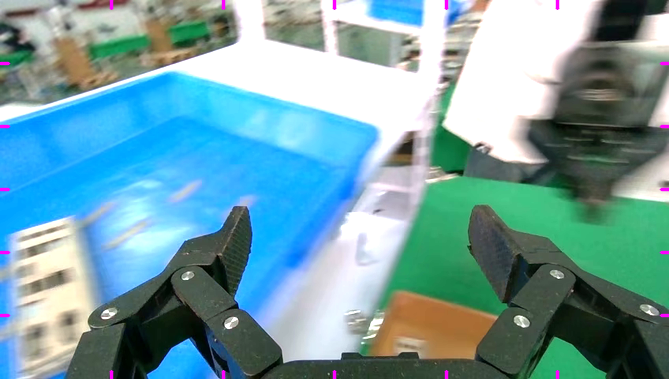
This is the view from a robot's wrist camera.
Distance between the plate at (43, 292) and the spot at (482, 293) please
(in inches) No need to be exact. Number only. 24
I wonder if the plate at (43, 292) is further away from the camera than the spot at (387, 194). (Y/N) N
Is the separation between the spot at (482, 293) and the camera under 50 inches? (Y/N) Y
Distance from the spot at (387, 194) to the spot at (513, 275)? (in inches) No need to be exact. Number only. 81
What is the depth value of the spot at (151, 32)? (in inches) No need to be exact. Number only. 132
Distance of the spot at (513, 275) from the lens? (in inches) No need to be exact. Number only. 5
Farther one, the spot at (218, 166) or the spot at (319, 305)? spot at (319, 305)
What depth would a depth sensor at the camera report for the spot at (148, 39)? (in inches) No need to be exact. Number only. 132
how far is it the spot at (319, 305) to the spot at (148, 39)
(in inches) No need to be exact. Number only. 142
